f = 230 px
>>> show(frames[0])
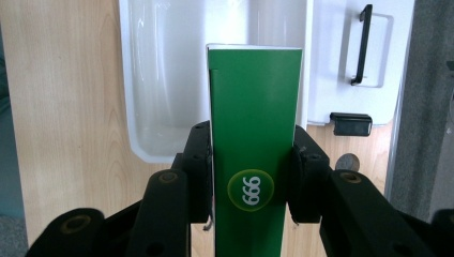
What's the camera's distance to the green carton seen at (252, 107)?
Looks like 0.079 metres.

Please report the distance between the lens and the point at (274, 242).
0.095 metres, roughly.

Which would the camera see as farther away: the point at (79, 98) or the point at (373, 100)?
Probably the point at (373, 100).

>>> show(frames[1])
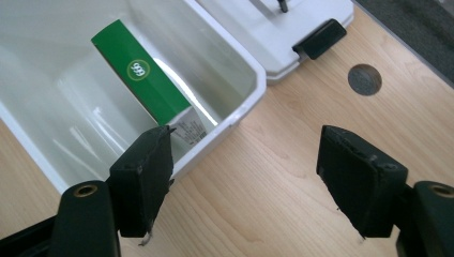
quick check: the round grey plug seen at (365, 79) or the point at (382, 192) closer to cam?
Pretty sure it's the point at (382, 192).

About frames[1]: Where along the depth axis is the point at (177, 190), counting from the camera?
Its depth is about 0.291 metres.

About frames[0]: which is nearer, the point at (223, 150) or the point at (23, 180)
The point at (223, 150) is closest.

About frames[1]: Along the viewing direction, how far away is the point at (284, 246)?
Approximately 0.281 metres.

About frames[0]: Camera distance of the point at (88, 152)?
0.332 metres from the camera.

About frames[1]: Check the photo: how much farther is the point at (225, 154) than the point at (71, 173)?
Looks like 0.114 metres.

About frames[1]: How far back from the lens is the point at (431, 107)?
Its depth is about 0.322 metres.

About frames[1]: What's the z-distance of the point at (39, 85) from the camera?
Maybe 0.299 metres.

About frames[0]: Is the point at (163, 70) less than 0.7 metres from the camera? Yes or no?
yes

